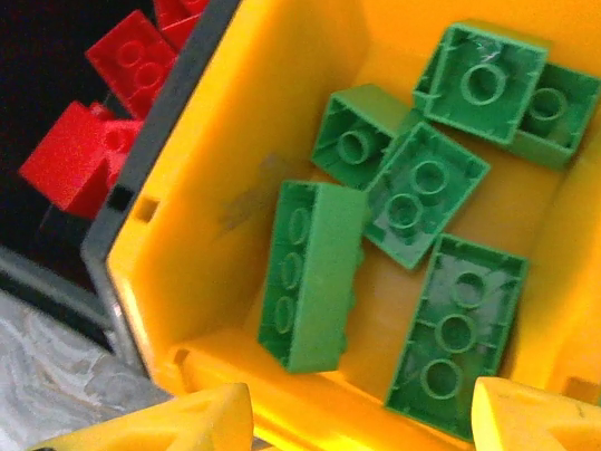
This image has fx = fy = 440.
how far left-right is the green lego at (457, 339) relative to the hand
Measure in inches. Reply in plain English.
The lateral move that lines the hand up with the green lego at (457, 339) is 1.3 inches right.
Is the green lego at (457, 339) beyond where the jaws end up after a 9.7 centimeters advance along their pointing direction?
No.
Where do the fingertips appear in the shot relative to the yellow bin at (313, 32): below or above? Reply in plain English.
In the shot, the fingertips are below the yellow bin at (313, 32).
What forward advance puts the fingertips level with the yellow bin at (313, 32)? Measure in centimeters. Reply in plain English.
The along-axis distance from the fingertips to the yellow bin at (313, 32) works out to 9.6 centimeters.
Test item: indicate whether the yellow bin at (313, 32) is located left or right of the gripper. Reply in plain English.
To grasp the yellow bin at (313, 32), the jaws have to slide left.
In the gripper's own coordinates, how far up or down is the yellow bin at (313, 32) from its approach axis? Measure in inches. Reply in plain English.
For the arm to point straight at the yellow bin at (313, 32), its up/down shift in the gripper's own frame is 2.8 inches up.
